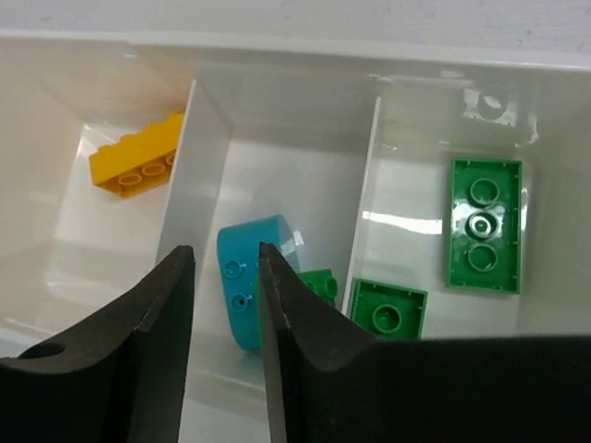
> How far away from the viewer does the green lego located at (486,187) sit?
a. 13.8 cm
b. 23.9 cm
b. 23.9 cm
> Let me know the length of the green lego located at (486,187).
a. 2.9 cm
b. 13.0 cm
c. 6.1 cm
c. 6.1 cm
